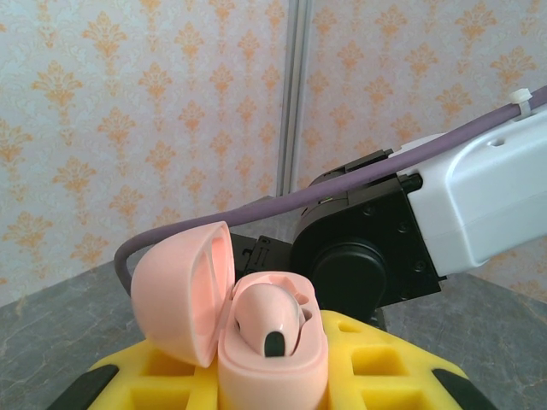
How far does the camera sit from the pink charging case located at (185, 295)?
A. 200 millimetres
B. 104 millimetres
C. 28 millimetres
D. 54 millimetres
D
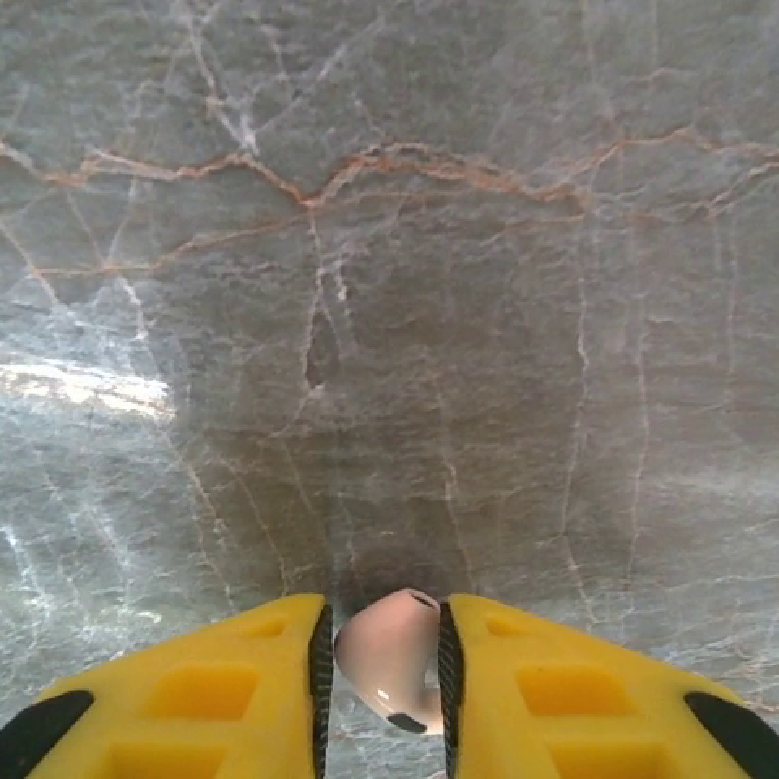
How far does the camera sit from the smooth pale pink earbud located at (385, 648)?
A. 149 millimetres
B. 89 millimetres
B
